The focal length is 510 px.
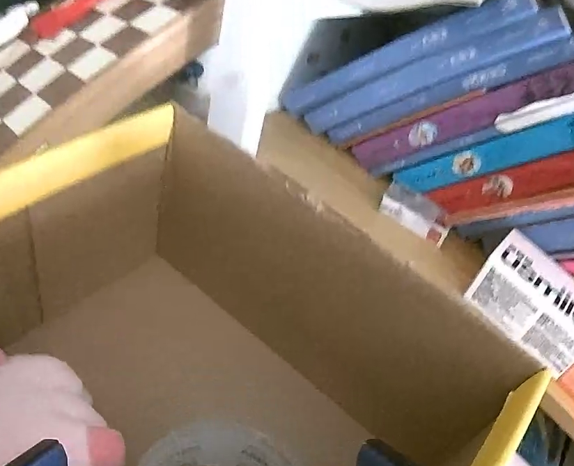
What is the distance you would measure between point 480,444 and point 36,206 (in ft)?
0.78

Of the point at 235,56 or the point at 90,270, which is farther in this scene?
the point at 235,56

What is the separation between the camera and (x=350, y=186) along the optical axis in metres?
0.40

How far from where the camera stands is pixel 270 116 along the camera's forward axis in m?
0.45

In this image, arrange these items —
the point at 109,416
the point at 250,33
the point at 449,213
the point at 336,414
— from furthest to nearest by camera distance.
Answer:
the point at 449,213, the point at 250,33, the point at 336,414, the point at 109,416

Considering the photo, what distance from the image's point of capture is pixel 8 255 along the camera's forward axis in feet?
0.77

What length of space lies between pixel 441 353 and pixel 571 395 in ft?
0.48

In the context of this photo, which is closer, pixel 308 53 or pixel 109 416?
pixel 109 416

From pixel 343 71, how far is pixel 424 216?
0.13 m

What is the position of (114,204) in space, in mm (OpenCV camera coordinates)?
(-97, -18, 284)

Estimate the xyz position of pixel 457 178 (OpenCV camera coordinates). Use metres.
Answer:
(0.127, -0.043, 0.373)

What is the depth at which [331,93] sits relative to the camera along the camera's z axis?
1.385ft

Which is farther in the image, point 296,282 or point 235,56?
point 235,56

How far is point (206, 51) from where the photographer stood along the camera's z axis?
16.93 inches

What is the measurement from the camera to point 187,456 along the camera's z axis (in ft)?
0.77

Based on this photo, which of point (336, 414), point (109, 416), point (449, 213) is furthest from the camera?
point (449, 213)

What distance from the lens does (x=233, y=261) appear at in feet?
0.99

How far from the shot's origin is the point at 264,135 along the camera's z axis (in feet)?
1.41

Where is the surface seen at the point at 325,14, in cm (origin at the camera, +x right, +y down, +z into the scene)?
(3.3, -16.5, 36.6)

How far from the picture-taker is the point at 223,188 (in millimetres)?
282

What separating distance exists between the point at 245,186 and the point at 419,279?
0.332ft

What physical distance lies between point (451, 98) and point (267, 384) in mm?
236
